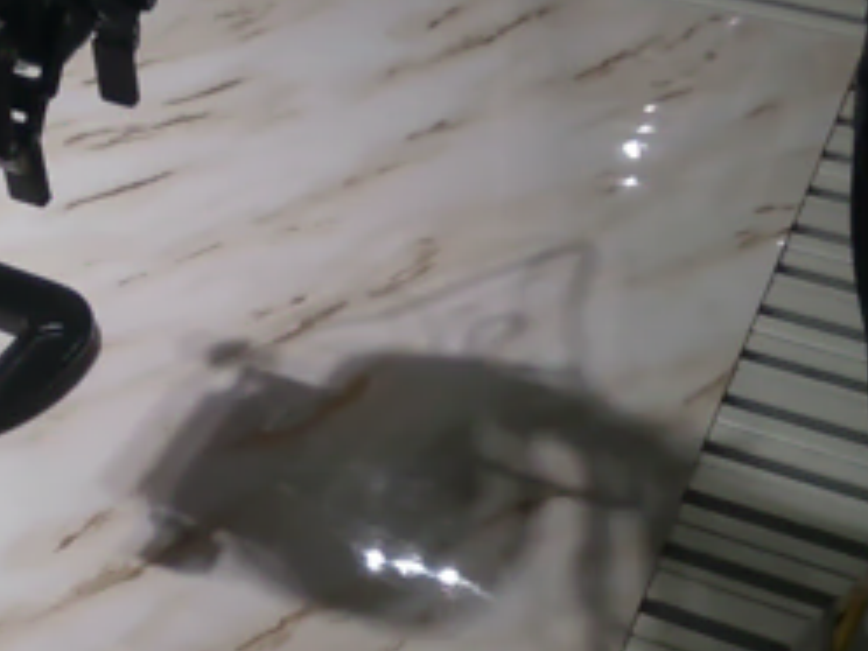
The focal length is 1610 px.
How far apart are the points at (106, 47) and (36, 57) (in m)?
0.08
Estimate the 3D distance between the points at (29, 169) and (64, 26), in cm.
7.3
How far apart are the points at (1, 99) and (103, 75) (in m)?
0.13
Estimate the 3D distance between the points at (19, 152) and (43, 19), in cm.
6.4
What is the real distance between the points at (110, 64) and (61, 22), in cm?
9.4
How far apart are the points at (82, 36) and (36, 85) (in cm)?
4.4
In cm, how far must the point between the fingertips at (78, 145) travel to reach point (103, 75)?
4.5
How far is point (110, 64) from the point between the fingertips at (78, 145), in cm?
4.8
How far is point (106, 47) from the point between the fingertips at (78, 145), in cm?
5.3
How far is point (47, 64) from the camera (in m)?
0.76
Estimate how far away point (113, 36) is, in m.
0.83
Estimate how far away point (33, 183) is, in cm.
79.4
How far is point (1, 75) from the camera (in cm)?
73.1
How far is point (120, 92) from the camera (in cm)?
85.5
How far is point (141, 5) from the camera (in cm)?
83.1
